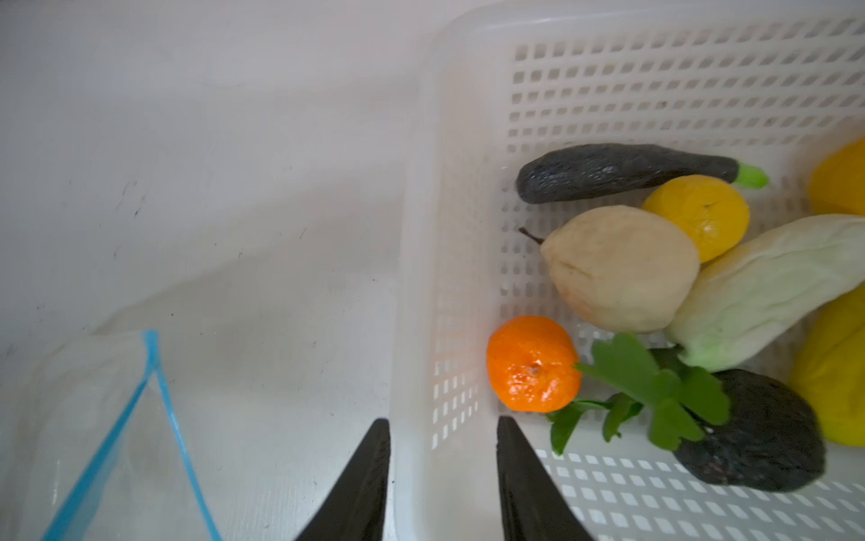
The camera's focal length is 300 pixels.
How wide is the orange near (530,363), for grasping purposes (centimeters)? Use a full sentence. To fit around the orange near (530,363), the fingers should spread 5.6 centimeters.
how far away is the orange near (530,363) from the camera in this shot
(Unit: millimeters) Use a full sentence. The orange near (530,363) sits 183 millimeters from the camera.
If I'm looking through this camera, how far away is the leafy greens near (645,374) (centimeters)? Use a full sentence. The z-distance from the camera to the leafy greens near (645,374) is 13.4 centimeters.
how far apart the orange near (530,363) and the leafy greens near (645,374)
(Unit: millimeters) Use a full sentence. From the orange near (530,363) to the leafy greens near (645,374) it is 62 millimeters.
